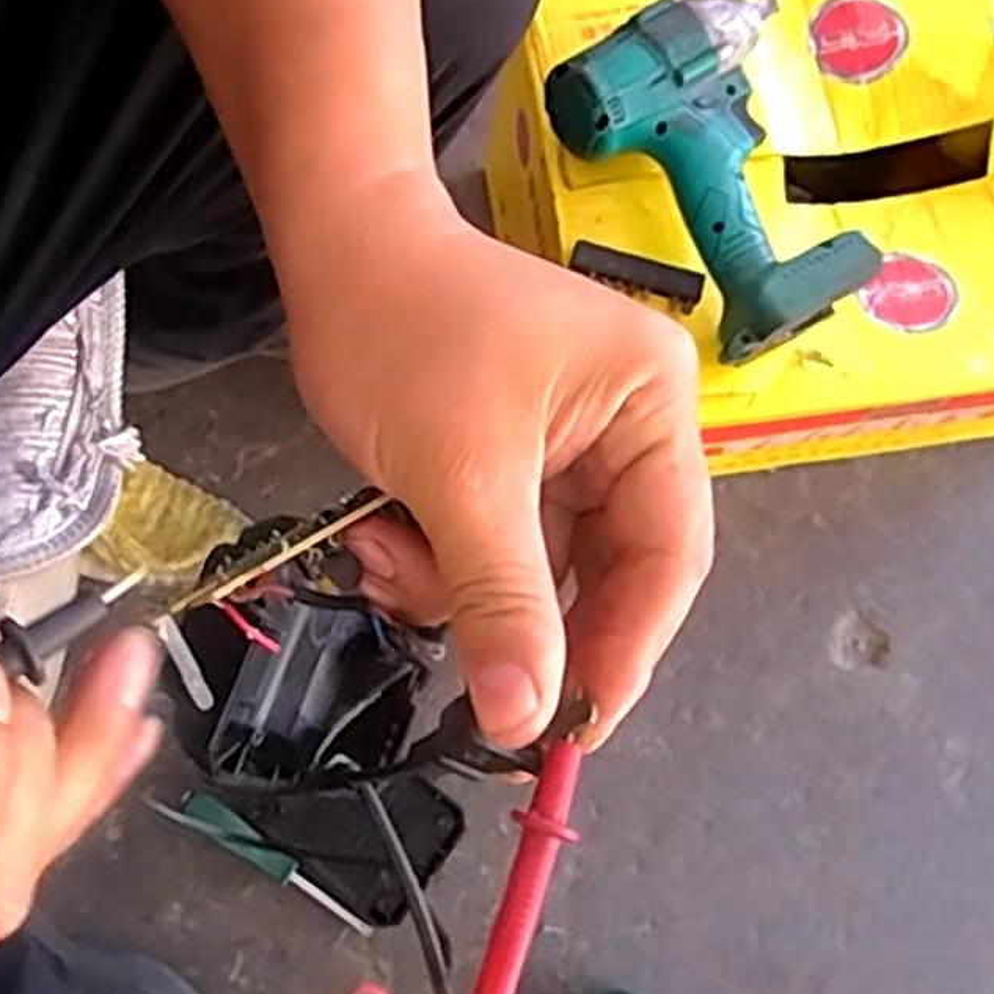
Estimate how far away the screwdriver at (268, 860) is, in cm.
71.7
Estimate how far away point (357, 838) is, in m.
0.712
